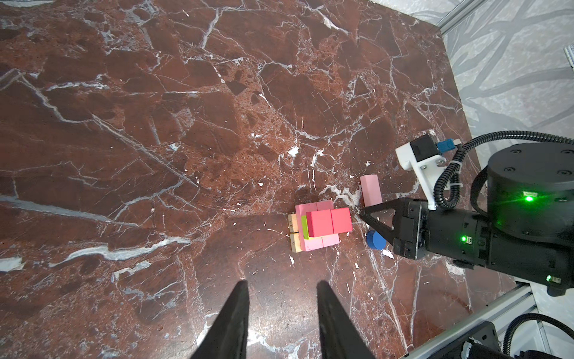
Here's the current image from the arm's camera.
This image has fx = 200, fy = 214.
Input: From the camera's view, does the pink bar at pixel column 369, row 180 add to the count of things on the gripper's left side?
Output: no
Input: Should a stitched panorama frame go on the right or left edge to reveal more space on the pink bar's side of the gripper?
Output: right
